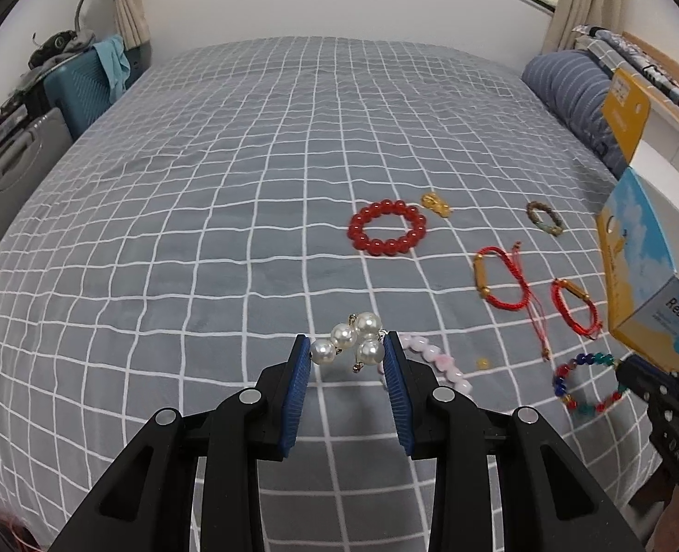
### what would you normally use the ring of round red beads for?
it's normally worn around the wrist as jewelry.

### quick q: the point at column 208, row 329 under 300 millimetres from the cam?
yes

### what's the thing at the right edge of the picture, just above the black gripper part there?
it's an open cardboard box with yellow and blue printing on it.

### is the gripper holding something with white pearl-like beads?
yes, it is

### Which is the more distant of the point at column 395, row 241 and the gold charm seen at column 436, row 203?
the gold charm seen at column 436, row 203

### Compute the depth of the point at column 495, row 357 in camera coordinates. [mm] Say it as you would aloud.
one hundred ninety-one millimetres

